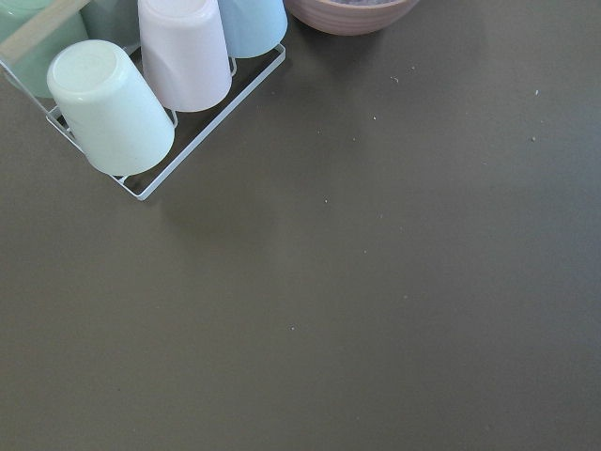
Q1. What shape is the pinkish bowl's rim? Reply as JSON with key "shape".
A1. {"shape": "round"}

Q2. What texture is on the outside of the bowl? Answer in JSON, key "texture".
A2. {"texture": "horizontal ridges"}

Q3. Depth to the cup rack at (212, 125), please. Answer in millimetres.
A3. 471 mm.

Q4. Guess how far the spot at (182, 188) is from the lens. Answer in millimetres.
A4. 455 mm.

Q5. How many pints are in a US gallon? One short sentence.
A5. There are 8 pints in a US gallon.

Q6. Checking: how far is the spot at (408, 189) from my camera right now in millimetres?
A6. 469 mm.

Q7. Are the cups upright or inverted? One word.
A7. Inverted

